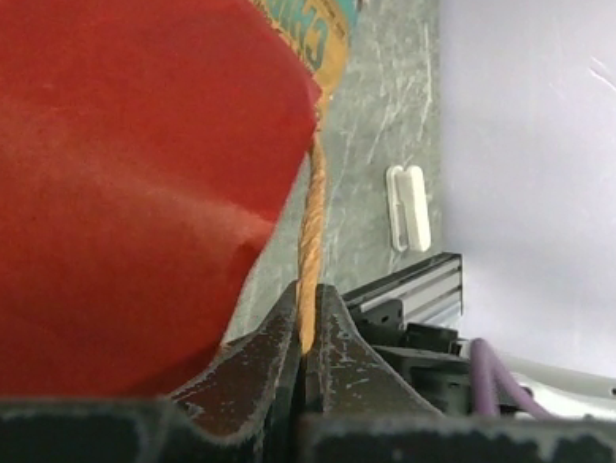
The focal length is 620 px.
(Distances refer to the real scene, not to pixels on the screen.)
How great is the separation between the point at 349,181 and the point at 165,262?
0.532 m

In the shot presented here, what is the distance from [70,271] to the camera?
0.463 ft

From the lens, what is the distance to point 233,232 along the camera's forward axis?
161 mm

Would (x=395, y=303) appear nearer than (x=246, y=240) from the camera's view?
No

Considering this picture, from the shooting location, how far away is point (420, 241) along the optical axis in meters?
0.737

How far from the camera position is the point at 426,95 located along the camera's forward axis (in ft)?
2.642

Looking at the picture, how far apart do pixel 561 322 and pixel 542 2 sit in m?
0.430

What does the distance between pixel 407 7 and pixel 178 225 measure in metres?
0.674

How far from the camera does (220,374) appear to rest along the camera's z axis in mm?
91

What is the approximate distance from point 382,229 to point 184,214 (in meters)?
0.594

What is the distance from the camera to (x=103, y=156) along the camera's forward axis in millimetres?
150

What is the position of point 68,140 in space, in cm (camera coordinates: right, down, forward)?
(-5.6, -2.1, 14.7)

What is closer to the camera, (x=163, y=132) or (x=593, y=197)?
(x=163, y=132)

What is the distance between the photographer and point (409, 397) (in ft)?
0.268

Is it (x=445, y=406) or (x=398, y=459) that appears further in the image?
(x=445, y=406)

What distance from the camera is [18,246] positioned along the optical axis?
0.138 meters

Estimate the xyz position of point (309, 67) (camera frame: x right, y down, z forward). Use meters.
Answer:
(0.002, -0.141, 0.531)

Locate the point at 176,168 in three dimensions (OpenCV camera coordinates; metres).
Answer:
(-0.033, -0.016, 0.157)

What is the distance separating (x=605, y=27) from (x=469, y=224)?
31.7 centimetres

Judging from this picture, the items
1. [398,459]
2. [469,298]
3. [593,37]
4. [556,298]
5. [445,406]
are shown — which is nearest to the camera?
[398,459]

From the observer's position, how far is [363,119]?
68.8cm

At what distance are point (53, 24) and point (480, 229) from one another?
80.1 centimetres

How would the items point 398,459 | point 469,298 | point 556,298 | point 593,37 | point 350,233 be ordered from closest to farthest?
point 398,459 → point 350,233 → point 593,37 → point 556,298 → point 469,298
